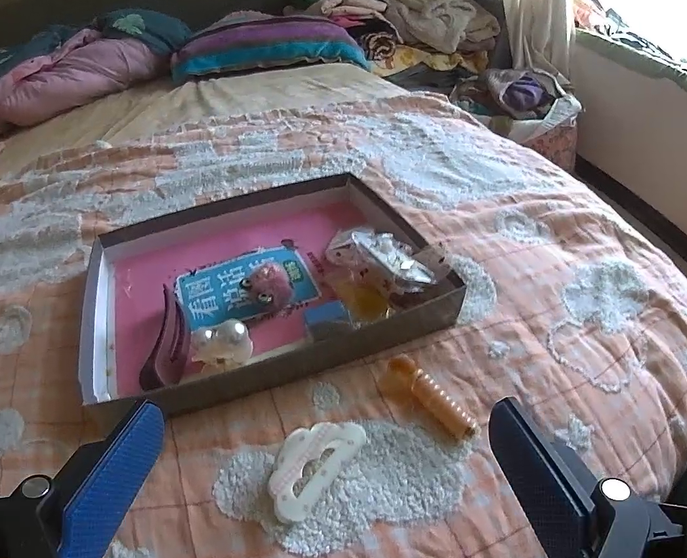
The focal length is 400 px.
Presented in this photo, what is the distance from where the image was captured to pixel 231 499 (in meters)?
0.22

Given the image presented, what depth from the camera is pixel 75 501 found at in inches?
2.28

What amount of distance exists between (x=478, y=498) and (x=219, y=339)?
211 millimetres

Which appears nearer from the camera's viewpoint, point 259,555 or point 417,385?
point 259,555

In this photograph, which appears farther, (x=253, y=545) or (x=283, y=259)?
(x=283, y=259)

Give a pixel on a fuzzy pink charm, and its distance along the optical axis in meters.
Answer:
[267,283], 0.327 meters

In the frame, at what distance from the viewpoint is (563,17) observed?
133.0 cm

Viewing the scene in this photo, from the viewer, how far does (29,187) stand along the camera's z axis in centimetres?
54.4

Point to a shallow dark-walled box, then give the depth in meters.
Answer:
(393, 328), 0.300 meters

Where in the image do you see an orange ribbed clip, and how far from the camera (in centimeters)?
[432, 397], 27.1 centimeters

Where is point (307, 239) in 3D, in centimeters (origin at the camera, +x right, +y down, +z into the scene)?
(-3.8, -4.2, 42.1)

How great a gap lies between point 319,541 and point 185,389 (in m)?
0.13

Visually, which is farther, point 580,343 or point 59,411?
point 580,343

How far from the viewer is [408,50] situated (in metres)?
1.56

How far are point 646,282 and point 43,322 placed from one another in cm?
66.5

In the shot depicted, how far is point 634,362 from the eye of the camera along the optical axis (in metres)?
0.30

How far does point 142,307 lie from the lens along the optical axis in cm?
34.4

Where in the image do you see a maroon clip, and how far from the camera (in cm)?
[164, 345], 27.5 cm

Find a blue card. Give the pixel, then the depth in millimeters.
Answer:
[226,296], 351 millimeters

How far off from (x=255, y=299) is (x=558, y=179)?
0.50 meters

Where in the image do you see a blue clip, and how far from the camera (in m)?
[324, 317], 0.278 m

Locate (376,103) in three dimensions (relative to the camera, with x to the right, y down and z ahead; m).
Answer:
(0.070, -0.360, 0.775)

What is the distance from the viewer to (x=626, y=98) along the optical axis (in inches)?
50.59
